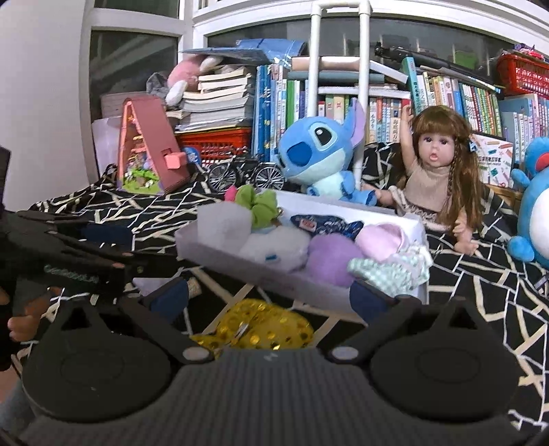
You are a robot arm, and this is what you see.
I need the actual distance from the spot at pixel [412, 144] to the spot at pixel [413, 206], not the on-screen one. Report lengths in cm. approx. 11 cm
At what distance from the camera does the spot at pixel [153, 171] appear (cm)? approx. 55 cm
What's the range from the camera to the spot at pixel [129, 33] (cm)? approx. 56 cm
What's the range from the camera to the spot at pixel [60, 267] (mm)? approx. 103 mm
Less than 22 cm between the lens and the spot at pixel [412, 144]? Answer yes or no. no
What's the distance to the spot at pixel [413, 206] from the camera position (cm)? approx. 41 cm
